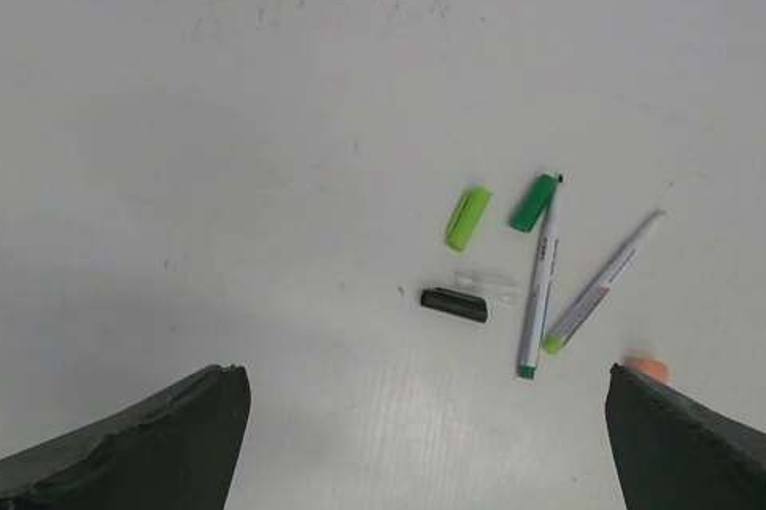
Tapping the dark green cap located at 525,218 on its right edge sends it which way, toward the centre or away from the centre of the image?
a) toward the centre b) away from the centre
a) toward the centre
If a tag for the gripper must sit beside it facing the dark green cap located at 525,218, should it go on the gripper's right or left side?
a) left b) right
b) right
